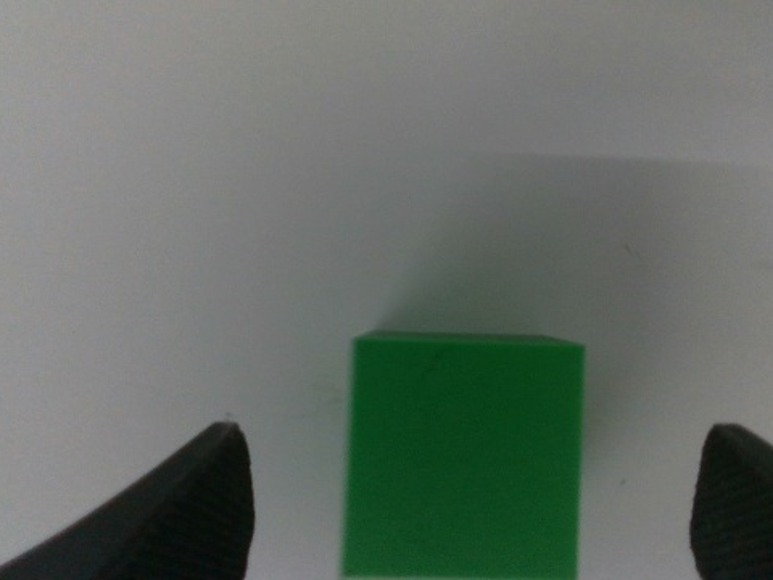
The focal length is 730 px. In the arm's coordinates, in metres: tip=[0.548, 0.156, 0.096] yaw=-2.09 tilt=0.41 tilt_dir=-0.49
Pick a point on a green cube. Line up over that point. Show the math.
Green cube: at (466, 455)
Going straight down, the gripper lands at: (465, 447)
Offset right in the picture ≈ 0.000 m
Offset up in the picture ≈ -0.001 m
Picture right, in the arm's axes = (cos(yaw), sin(yaw)) = (cos(-2.09), sin(-2.09)) = (-0.496, -0.868)
Picture up, in the arm's axes = (-sin(yaw), cos(yaw)) = (0.868, -0.496)
Move = offset right × picture right + offset up × picture up = 0.000 × (-0.496, -0.868) + (-0.001) × (0.868, -0.496) = (-0.001, 0.000) m
Target = tip + move = (0.548, 0.156) + (-0.001, 0.000) = (0.547, 0.156) m
Distance to move = √((-0.001)² + 0.000²) = 0.001 m
Lined up before moving (within 0.02 m)? 0.001 < 0.02, so yes
